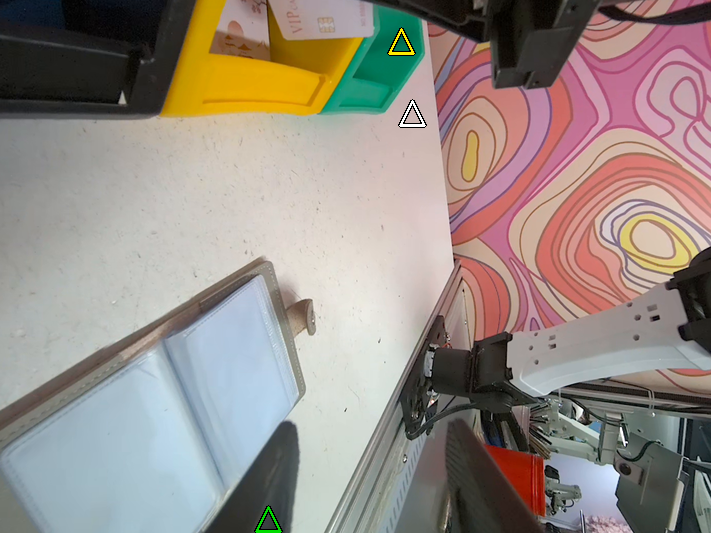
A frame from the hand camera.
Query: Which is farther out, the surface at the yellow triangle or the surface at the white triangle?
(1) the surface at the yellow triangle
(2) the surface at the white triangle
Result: 2
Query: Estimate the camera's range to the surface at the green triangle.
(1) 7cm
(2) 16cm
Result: 1
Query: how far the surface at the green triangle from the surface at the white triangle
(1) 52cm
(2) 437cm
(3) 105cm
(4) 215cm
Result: 1
